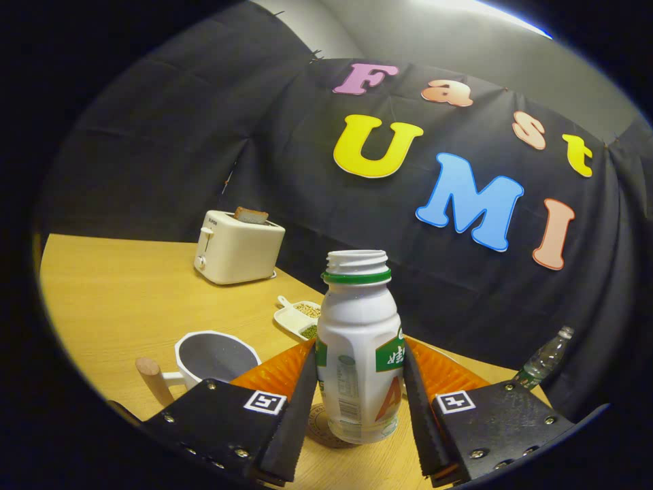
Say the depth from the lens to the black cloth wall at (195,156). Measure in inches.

around 24.6 in

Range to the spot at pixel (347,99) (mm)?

around 709 mm

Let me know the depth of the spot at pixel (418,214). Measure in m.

around 0.617 m

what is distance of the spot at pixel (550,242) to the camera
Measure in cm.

around 44.1 cm

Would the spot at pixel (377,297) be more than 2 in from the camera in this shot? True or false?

true

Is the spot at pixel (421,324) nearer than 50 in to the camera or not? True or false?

true

